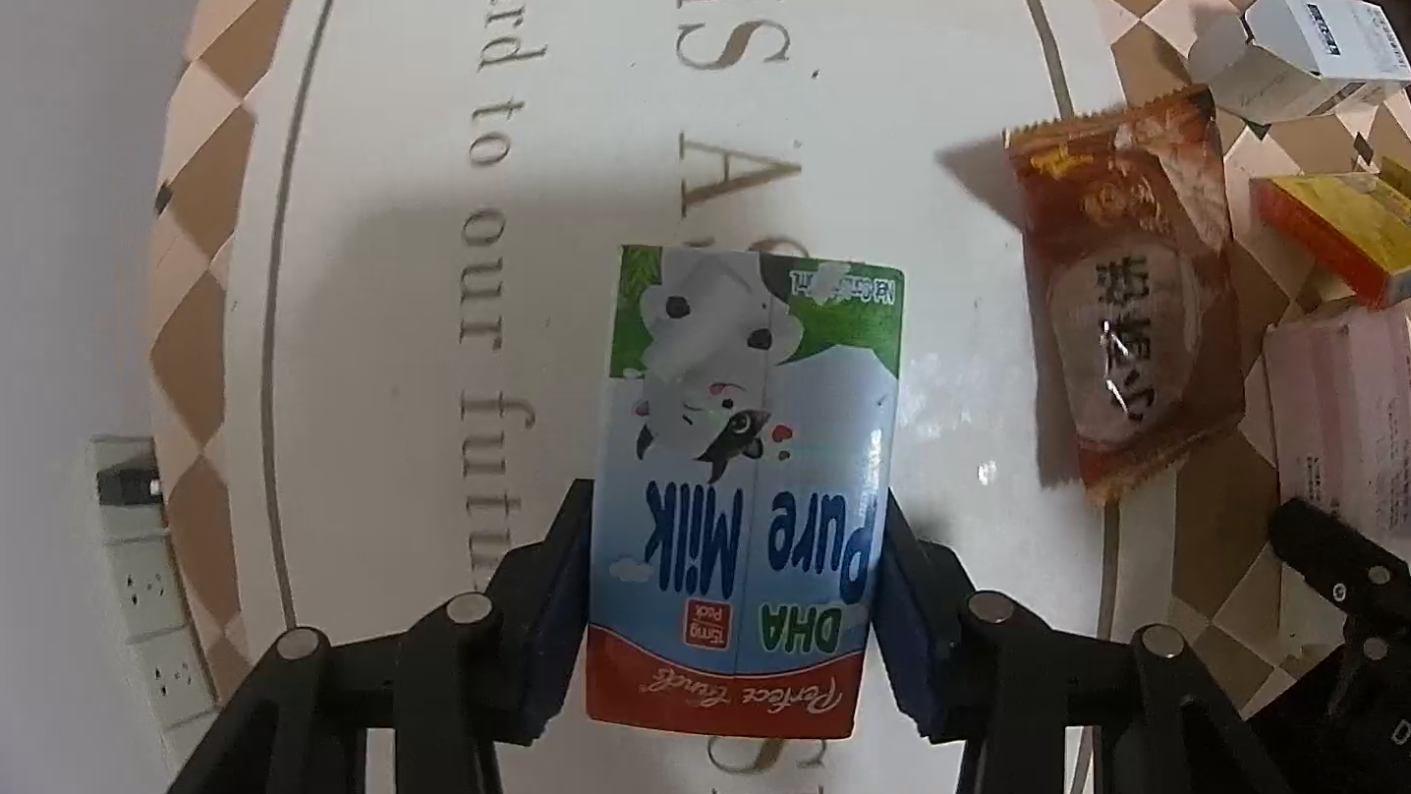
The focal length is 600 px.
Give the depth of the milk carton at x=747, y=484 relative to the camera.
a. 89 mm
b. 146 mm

a. 89 mm

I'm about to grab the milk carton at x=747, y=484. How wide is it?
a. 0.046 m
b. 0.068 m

a. 0.046 m

